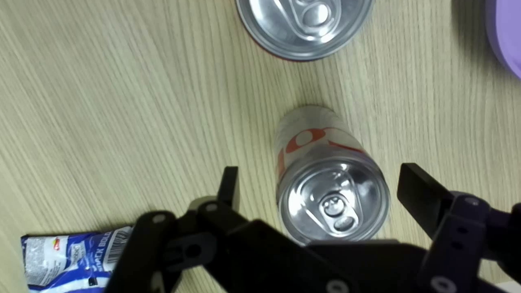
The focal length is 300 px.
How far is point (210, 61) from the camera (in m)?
0.225
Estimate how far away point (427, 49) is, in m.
0.218
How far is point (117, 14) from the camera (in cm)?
21.5
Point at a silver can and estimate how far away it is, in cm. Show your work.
Pixel: (331, 186)
Edge pixels: (277, 177), (379, 169)
Apparent size = √((379 − 277)² + (177 − 169)²) = 102 px
Real size ≈ 4.9 cm
Depth = focal length × real size / apparent size = 300 × 4.9 / 102 = 14.4 cm
